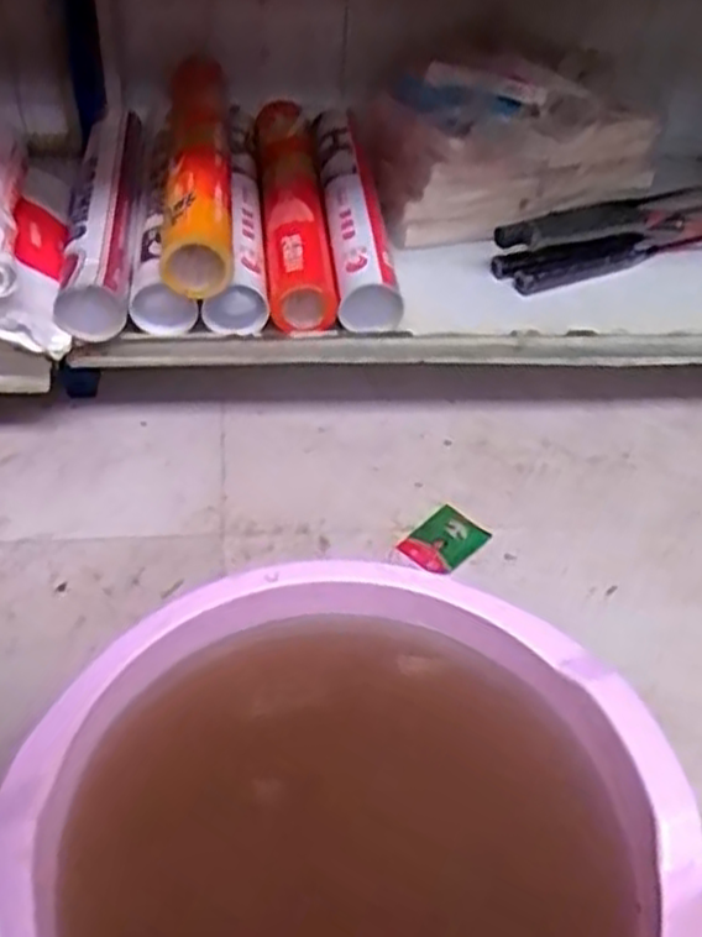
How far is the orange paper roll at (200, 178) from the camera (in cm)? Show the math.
Opposite edges: (197, 56), (195, 299)
Real size ≈ 24.7 cm
Apparent size = √((197 − 195)² + (299 − 56)²) = 243 px
Focal length ≈ 920 px
Distance = focal length × real size / apparent size = 920 × 24.7 / 243 = 93.5 cm
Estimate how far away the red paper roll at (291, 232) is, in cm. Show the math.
Opposite edges: (282, 100), (306, 333)
Real size ≈ 25.3 cm
Apparent size = √((306 − 282)² + (333 − 100)²) = 234 px
Distance = focal length × real size / apparent size = 920 × 25.3 / 234 = 99.5 cm
